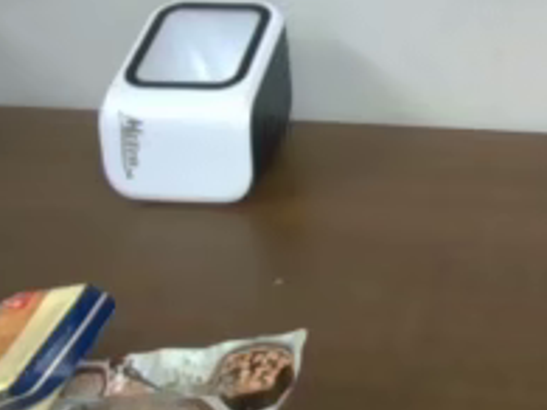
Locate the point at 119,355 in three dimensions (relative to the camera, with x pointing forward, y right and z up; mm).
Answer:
(440, -66, -68)

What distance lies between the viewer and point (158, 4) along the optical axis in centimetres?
67.7

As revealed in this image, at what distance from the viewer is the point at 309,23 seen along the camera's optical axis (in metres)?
0.642

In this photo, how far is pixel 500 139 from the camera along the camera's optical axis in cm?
61.0

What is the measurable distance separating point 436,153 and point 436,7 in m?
0.097

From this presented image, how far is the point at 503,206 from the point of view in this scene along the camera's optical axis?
522 mm

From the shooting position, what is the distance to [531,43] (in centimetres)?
58.9

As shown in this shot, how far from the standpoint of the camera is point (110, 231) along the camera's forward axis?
551mm

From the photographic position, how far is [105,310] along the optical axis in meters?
0.363

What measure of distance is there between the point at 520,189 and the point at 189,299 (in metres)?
0.206

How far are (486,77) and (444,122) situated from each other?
4.6 cm

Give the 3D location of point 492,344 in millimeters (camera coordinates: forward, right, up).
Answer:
(406, 99, -64)

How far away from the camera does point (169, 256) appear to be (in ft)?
1.691

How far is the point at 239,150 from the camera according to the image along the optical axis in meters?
0.542

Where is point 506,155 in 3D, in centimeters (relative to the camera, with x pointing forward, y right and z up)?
(58.2, 15.2, 3.2)

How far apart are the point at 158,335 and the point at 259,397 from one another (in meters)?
0.110
